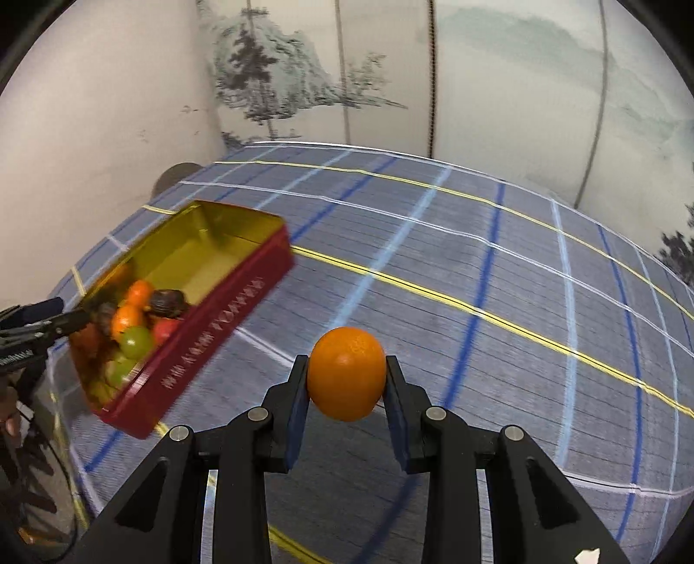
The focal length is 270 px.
Operator: Could you work out the distance between the spot at pixel (475, 380) and the spot at pixel (349, 79)? Use centimetres.
Robot: 114.3 cm
Operator: Give an estimate of the distance between the spot at pixel (243, 296) and the spot at pixel (347, 165). Use centimetres.
Robot: 33.8 cm
Operator: Say the depth of the spot at pixel (475, 380). Use centimetres.
Robot: 16.8 cm
Operator: The spot at pixel (541, 121): how much farther than the spot at pixel (243, 296)? Use centimetres.
Robot: 24.2 cm
